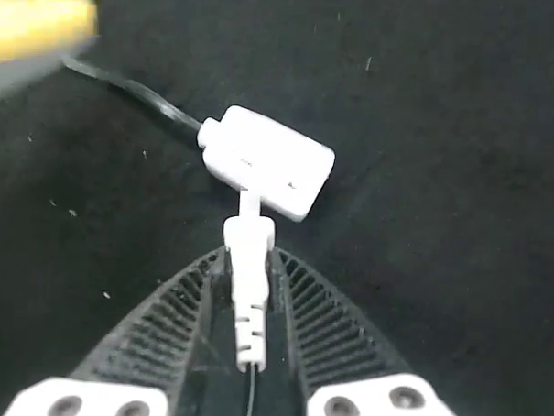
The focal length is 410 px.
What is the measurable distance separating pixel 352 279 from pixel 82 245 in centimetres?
11.5

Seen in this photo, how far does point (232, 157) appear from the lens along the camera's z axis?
0.536 ft

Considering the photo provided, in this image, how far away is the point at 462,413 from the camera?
170mm

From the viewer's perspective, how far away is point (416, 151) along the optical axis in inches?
7.38

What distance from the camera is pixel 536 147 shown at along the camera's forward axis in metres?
0.19

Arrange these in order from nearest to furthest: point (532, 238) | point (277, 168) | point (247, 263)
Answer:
1. point (247, 263)
2. point (277, 168)
3. point (532, 238)

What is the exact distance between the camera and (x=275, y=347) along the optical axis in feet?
0.55

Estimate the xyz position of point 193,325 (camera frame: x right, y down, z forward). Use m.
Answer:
(-0.019, 0.027, 0.095)

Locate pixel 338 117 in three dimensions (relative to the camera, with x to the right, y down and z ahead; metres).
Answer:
(0.028, -0.041, 0.189)

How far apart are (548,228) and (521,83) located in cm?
6.8

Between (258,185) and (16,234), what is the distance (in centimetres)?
10.5

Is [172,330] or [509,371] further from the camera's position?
[509,371]

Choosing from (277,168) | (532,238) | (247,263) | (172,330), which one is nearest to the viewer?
(172,330)

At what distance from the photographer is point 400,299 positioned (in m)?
0.18

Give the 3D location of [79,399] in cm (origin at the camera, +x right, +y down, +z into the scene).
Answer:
(-3.5, 3.4, 7.3)

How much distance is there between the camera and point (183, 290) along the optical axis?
106 millimetres

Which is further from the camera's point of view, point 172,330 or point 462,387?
point 462,387

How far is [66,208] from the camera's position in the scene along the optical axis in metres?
0.18

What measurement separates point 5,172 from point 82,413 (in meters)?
0.15

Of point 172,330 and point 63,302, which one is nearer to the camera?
point 172,330

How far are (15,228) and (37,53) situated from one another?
0.352 ft

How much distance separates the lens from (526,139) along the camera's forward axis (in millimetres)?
191

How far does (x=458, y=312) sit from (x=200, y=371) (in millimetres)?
125
